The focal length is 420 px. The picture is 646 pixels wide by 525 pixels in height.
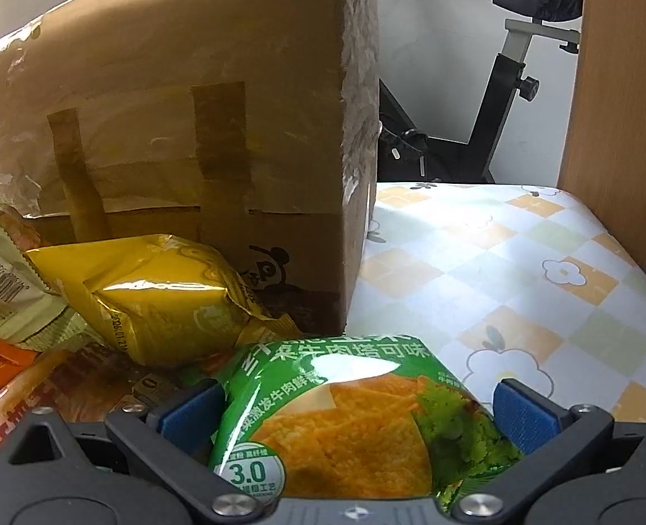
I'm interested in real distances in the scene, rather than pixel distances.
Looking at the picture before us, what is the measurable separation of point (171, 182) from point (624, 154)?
1.658 feet

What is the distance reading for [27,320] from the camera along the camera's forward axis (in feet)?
0.62

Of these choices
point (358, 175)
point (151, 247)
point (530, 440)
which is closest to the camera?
point (530, 440)

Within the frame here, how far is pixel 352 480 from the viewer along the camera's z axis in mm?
100

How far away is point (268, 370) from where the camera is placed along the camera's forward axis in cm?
12.4

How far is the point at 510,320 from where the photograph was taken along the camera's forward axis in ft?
0.89

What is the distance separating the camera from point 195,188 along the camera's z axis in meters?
0.22

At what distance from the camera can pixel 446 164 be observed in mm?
984

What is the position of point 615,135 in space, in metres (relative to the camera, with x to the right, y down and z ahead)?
(0.359, -0.165, 0.417)

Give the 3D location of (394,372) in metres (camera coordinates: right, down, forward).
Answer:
(0.021, 0.033, 0.123)

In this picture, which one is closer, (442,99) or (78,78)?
(78,78)

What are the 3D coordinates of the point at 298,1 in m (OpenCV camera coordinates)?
(-0.013, -0.117, 0.164)

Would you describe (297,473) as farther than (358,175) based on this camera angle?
No

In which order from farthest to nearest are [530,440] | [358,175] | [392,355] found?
[358,175] → [392,355] → [530,440]

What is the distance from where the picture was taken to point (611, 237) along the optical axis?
1.260 ft

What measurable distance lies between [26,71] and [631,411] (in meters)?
0.43

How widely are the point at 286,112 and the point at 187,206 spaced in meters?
0.08

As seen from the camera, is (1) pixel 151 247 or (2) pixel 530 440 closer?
(2) pixel 530 440

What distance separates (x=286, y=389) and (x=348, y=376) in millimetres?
19

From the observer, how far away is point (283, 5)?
16.5 centimetres

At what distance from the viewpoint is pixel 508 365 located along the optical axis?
23.6cm

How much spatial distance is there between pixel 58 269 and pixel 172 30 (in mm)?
126

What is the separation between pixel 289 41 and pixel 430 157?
89.5cm
